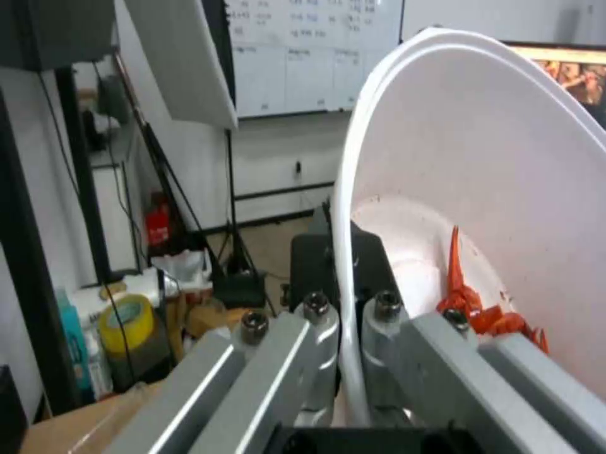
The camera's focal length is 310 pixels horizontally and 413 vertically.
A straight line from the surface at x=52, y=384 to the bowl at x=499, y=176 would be 3ft long.
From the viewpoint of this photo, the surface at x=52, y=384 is 2ft away.
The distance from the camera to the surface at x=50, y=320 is 2ft.
